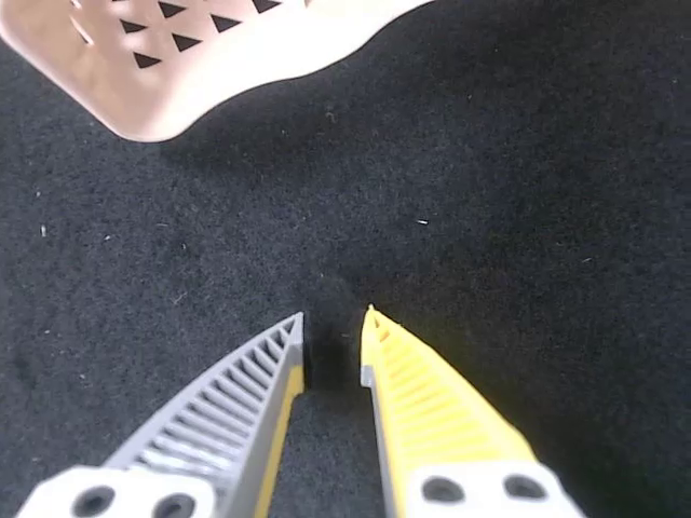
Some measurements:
Prompt: what is distance of the surface at (270, 377) to the camera
(Unit: centimetres) Answer in JSON.
Response: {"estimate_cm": 10.5}

Prompt: how far away is the surface at (332, 268) from the camera in this shot
(Unit: centimetres) Answer in JSON.
Response: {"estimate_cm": 15.2}

Prompt: How far away from the viewer does the surface at (459, 439) sit, in centimetres? Answer in JSON.
Response: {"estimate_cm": 7.8}

Prompt: How far apart are the surface at (610, 131) and the surface at (459, 439) in real space, point to point, in centimetres? Answer in JSON.
Response: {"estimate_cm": 12.0}

Prompt: Next, the distance between the surface at (563, 133) and the surface at (332, 268). (Unit: centimetres) Answer in JSON.
Response: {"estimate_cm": 8.3}

Prompt: Along the viewing direction, how far away is the surface at (563, 133), in centimetres? Answer in JSON.
Response: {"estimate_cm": 15.3}

Prompt: How far back from the lens is the surface at (610, 131), in centimetres? Answer in JSON.
Response: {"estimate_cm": 15.2}

